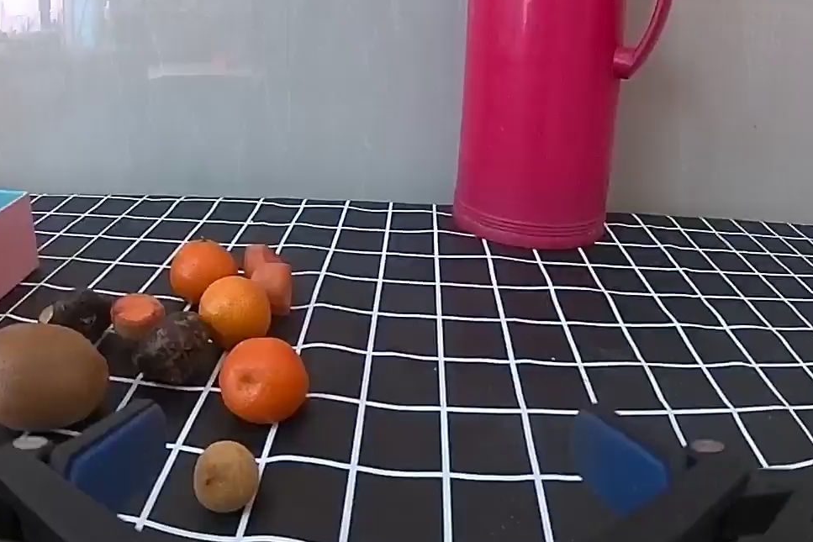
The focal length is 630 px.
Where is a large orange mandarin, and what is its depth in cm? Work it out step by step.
Position in the image: (261, 376)
Edge pixels: (219, 380), (308, 380)
Size in the image = 308 - 219 = 89 px
Physical size ≈ 4.1 cm
Depth = focal length × physical size / size in the image = 630 × 4.1 / 89 = 29.0 cm
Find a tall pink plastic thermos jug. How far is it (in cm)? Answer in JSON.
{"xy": [546, 54], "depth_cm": 44.2}
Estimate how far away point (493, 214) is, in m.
0.499
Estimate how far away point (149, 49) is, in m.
0.571
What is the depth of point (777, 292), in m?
0.418
